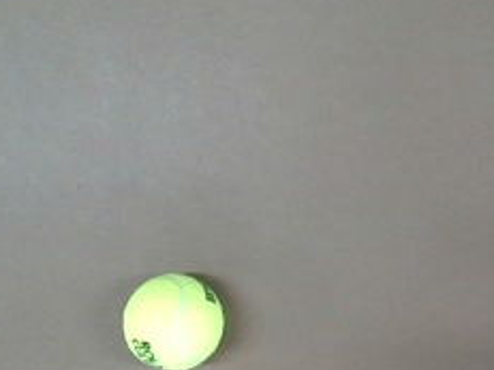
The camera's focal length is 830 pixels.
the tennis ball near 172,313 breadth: 68 mm
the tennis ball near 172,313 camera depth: 559 mm
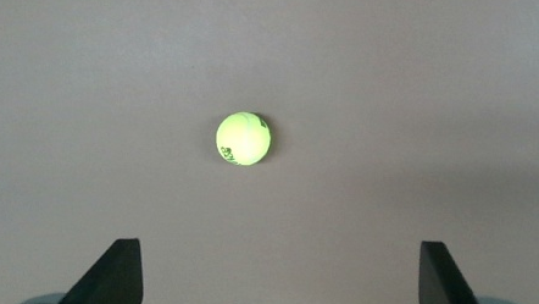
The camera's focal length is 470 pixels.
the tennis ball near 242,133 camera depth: 586 mm
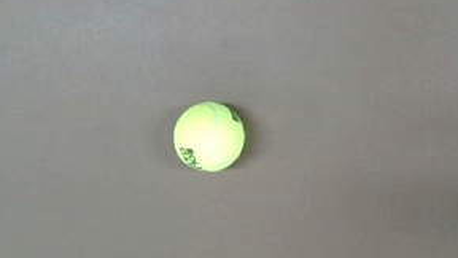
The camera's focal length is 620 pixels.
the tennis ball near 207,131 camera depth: 584 mm
